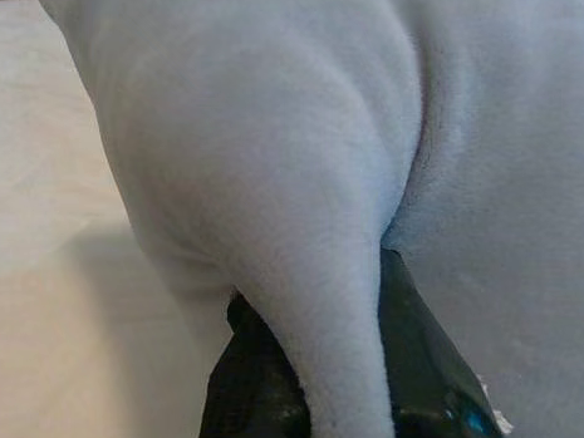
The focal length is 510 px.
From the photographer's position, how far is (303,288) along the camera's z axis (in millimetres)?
61

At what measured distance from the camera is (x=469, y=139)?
0.319 ft

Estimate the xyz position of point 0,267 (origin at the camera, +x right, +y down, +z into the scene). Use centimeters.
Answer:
(-23.5, 4.0, 41.1)

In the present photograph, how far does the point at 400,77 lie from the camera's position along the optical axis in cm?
9.1

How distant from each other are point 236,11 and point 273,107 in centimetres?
3.2

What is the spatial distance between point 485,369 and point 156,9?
9.8 cm

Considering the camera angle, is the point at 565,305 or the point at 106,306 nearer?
the point at 565,305

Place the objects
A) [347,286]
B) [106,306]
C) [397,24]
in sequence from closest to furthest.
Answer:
[347,286]
[397,24]
[106,306]

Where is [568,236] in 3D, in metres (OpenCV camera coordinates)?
(0.053, 0.003, 0.100)

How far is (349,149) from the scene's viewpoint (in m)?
0.073

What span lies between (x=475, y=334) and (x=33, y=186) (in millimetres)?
502

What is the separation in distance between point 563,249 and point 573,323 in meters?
0.014

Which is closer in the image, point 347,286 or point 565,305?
point 347,286

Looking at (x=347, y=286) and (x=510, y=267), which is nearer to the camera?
(x=347, y=286)

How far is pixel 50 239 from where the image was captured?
441 mm

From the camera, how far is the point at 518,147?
3.99 inches

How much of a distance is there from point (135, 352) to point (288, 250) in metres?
0.319

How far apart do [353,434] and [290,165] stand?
3.3 cm

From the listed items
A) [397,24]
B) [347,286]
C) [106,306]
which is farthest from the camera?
[106,306]

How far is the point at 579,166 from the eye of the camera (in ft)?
0.334

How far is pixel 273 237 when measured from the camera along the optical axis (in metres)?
0.063

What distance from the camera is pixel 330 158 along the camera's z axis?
2.72 inches

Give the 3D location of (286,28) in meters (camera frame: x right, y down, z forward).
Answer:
(-0.001, -0.033, 0.090)
